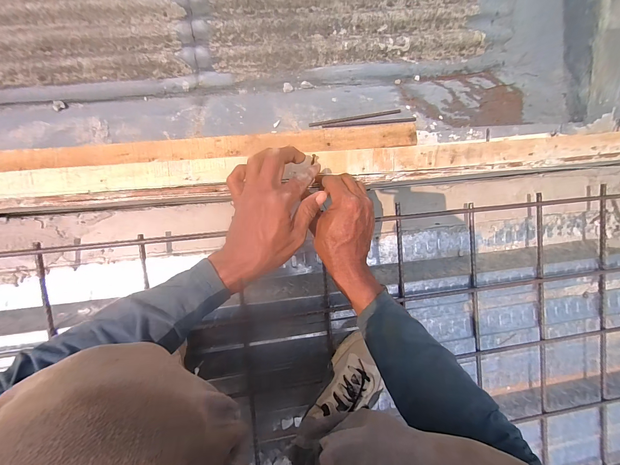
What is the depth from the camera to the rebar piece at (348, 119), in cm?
76.3
